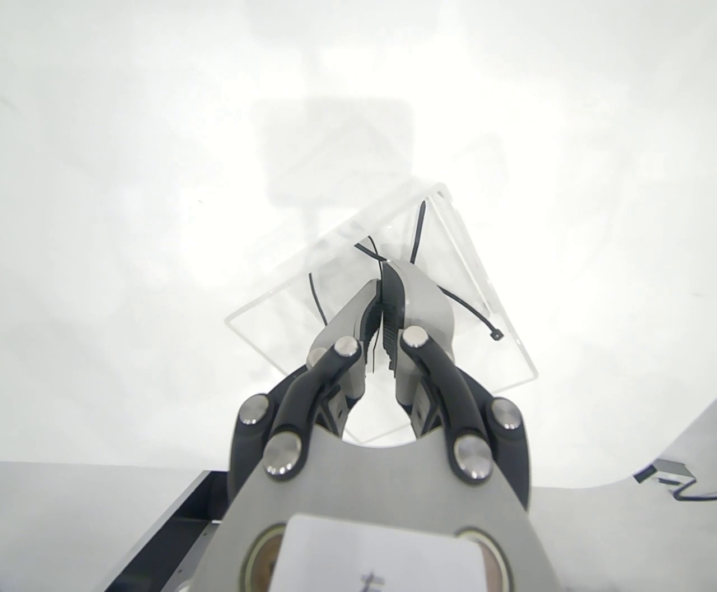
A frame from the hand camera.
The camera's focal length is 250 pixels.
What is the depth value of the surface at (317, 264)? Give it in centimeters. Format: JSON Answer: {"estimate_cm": 13}
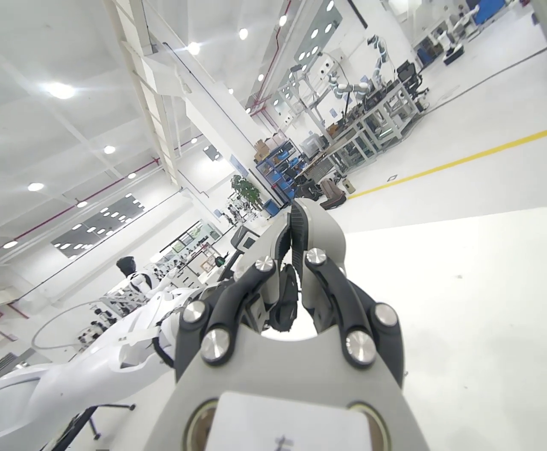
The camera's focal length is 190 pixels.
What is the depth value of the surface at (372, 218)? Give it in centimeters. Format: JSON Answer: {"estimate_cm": 212}
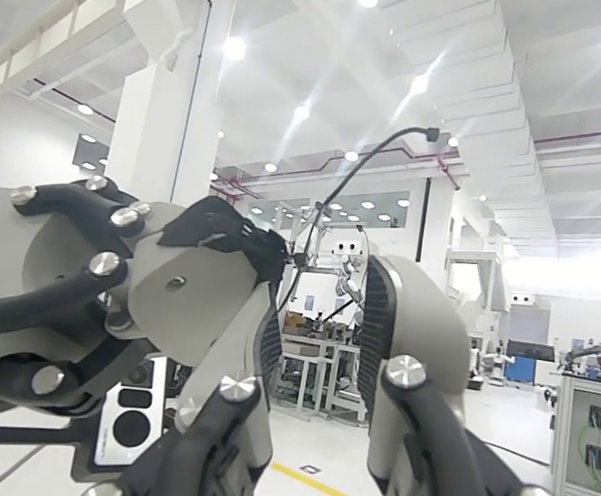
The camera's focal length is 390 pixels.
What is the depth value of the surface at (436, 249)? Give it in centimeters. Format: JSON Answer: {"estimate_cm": 645}
